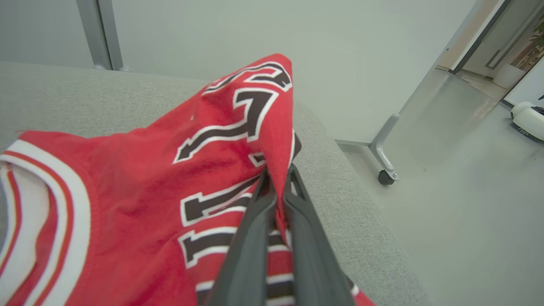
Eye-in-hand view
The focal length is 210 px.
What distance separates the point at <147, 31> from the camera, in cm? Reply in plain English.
From the viewpoint of this photo, the point at <147, 31> is 52.9 centimetres away.

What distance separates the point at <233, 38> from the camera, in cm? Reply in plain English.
From the viewpoint of this photo, the point at <233, 38> is 58.8 centimetres away.

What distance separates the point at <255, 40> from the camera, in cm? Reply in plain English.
From the viewpoint of this photo, the point at <255, 40> is 60.3 centimetres away.

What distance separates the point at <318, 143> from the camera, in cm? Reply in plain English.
From the viewpoint of this photo, the point at <318, 143> is 31.8 centimetres away.

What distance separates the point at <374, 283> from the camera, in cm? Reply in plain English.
From the viewpoint of this photo, the point at <374, 283> is 17.2 centimetres away.

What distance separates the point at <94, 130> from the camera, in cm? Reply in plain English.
From the viewpoint of this photo, the point at <94, 130> is 21.2 centimetres away.

